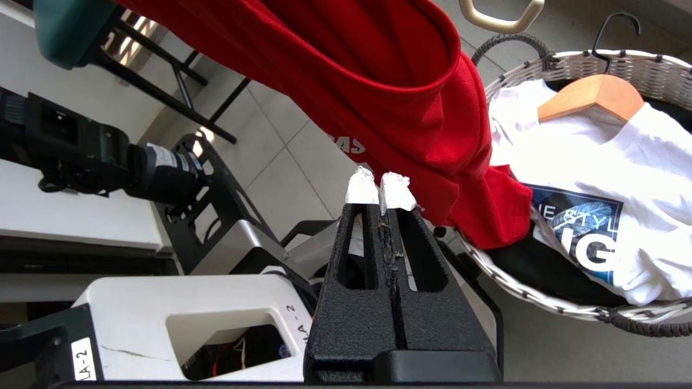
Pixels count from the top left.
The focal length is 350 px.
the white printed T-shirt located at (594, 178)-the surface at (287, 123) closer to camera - The white printed T-shirt located at (594, 178).
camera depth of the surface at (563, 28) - 77 cm.
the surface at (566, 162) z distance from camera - 46 cm.
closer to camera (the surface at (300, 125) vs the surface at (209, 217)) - The surface at (209, 217).
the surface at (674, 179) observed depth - 41 cm.
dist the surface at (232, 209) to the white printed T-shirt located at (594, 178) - 50 cm.
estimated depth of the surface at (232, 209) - 53 cm.
